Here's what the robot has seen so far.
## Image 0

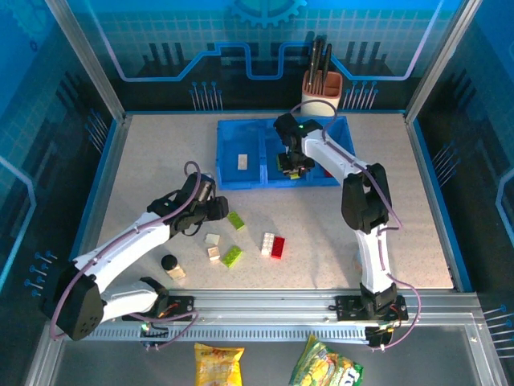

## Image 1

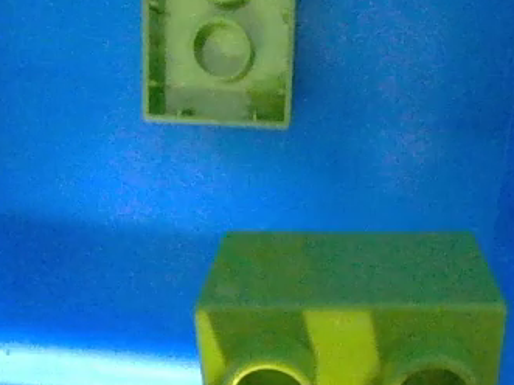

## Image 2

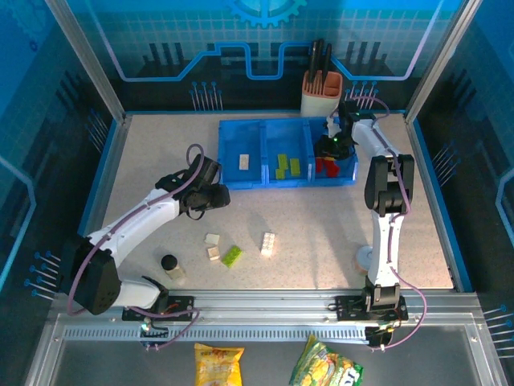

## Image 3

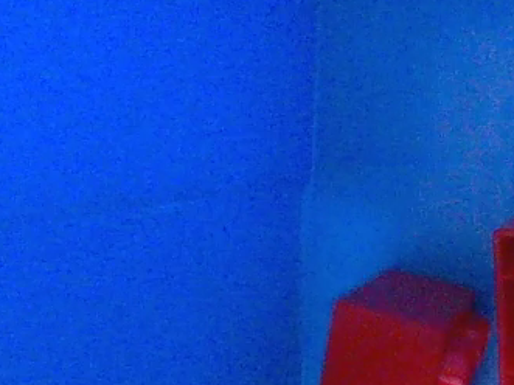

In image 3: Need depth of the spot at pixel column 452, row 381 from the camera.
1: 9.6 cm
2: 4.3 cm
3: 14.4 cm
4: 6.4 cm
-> 1
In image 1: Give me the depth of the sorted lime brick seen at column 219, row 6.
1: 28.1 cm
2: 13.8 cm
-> 2
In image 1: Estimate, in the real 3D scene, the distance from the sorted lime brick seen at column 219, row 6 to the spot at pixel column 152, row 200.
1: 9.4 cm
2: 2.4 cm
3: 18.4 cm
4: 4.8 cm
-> 4
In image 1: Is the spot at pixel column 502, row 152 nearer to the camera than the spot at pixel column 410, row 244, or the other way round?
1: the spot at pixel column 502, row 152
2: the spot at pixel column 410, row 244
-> 2
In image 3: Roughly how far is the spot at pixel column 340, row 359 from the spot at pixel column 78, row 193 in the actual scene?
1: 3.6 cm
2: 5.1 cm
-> 2
